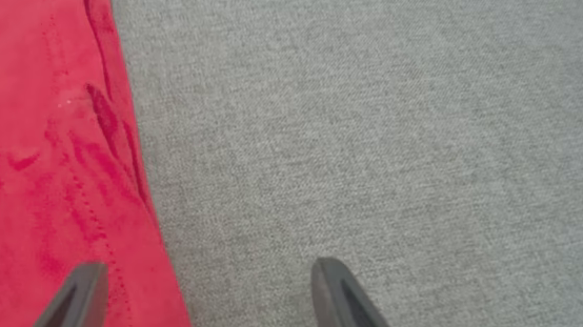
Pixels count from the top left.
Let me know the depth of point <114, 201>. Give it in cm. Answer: 14.2
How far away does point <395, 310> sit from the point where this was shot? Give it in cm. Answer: 13.1
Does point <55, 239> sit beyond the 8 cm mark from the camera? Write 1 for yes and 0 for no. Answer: 1
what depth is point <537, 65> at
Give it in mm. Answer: 191
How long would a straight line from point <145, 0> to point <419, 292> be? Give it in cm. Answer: 14.2
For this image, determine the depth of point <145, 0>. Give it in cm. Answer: 19.8
